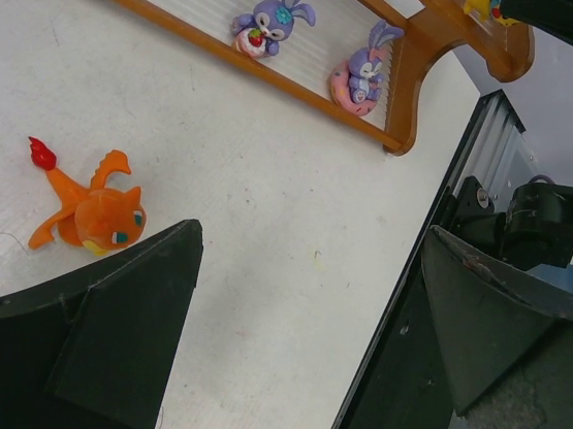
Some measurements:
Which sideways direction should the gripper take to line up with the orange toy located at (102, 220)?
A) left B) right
A)

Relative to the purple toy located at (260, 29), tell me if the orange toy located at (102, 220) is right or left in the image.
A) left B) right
A)

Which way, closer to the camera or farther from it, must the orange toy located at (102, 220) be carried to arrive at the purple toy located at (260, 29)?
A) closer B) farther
B)

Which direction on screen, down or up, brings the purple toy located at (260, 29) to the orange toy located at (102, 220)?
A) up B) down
B)

